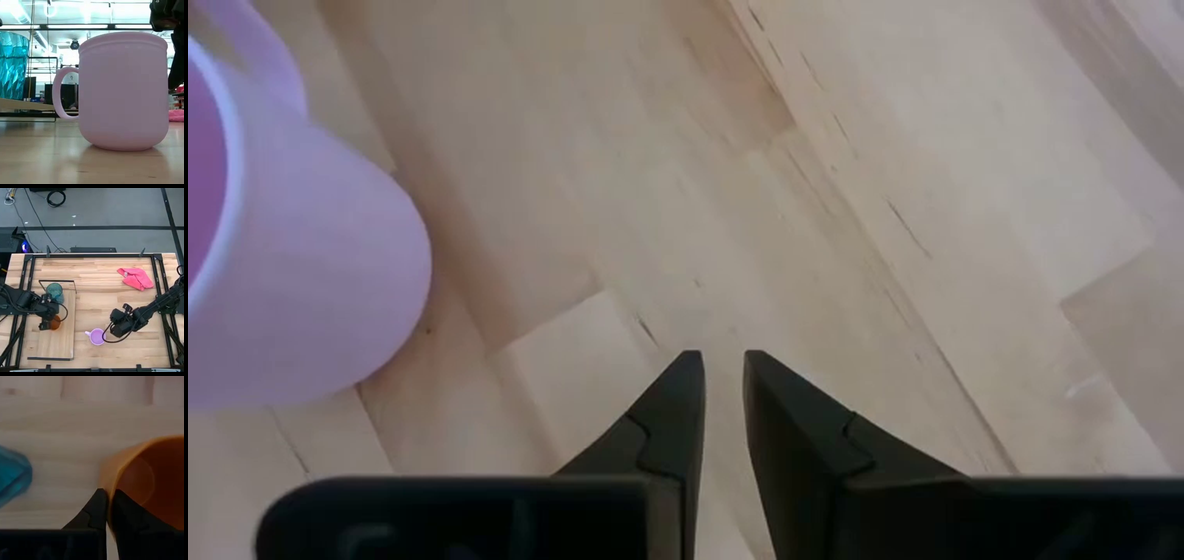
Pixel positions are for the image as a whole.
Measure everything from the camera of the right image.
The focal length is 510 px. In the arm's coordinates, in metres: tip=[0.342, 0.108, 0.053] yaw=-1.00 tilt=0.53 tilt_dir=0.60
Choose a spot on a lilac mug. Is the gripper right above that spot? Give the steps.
Lilac mug: pixel (282, 267)
Going straight down, the gripper lands at: (714, 370)
Error right in the image ≈ -0.094 m
Error up in the image ≈ 0.021 m
Image right, in the arm's axes = (cos(yaw), sin(yaw)) = (cos(-1.00), sin(-1.00)) = (0.540, -0.841)
Image up, in the arm's axes = (-sin(yaw), cos(yaw)) = (0.841, 0.540)
Move = error right × image right + error up × image up = -0.094 × (0.540, -0.841) + 0.021 × (0.841, 0.540) = (-0.033, 0.090) m
New position = tip + move = (0.342, 0.108) + (-0.033, 0.090) = (0.309, 0.198) m
Distance to move = √((-0.033)² + 0.090²) = 0.096 m
Lined up (within 0.02 m)? 0.096 ≥ 0.02, so no
